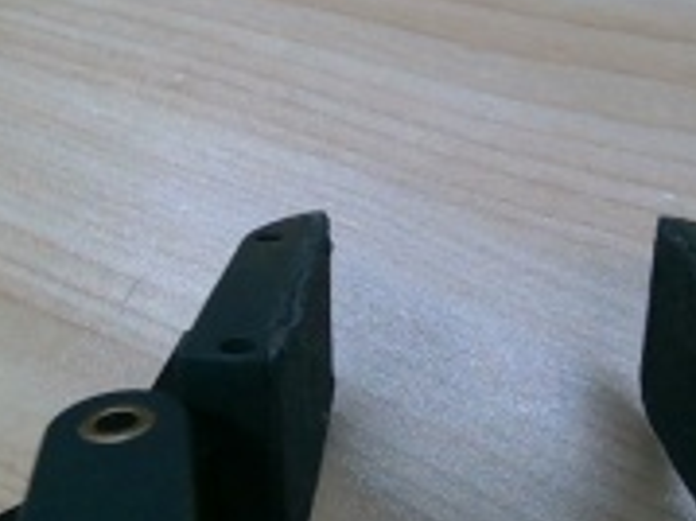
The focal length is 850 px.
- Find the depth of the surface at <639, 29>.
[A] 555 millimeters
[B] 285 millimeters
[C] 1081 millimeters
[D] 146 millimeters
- D
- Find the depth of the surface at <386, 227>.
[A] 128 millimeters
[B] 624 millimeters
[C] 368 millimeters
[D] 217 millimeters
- A
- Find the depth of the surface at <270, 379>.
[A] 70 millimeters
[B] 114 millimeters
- A
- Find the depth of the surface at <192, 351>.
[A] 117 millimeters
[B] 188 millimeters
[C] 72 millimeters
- C
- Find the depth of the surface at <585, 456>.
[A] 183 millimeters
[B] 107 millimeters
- B
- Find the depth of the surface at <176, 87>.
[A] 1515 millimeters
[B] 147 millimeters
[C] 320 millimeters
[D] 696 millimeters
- B
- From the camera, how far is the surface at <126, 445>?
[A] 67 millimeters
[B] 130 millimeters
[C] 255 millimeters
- A
